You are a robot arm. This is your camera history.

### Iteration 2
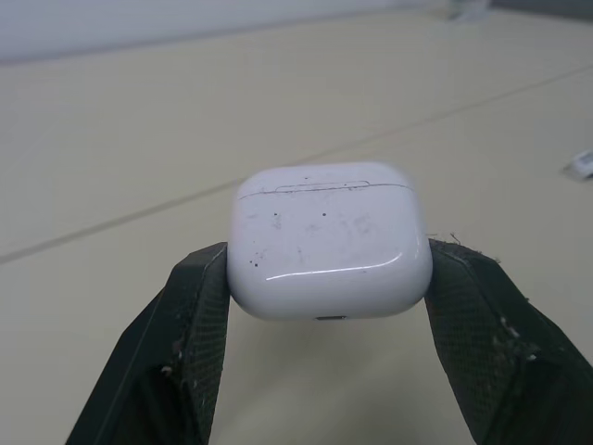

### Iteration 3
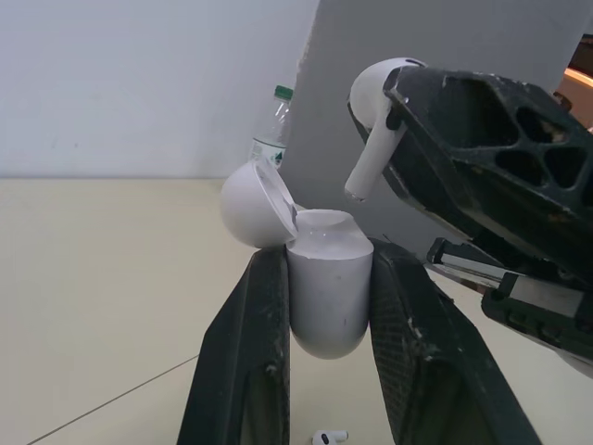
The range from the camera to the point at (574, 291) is 8.4 cm.
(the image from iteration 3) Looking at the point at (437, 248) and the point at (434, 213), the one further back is the point at (437, 248).
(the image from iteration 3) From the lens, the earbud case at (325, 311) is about 8.3 cm away.
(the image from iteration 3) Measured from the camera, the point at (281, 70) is 83.1 cm away.
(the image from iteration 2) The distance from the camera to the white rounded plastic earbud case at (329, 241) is 8.5 cm.
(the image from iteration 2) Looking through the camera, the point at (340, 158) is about 26.3 cm away.
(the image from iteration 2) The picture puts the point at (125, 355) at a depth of 6.1 cm.
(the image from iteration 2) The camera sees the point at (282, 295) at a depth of 8.1 cm.
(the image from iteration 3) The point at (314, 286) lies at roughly 8.2 cm from the camera.
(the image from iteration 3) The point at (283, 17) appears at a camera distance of 77.3 cm.
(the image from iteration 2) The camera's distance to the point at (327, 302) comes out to 8.1 cm.
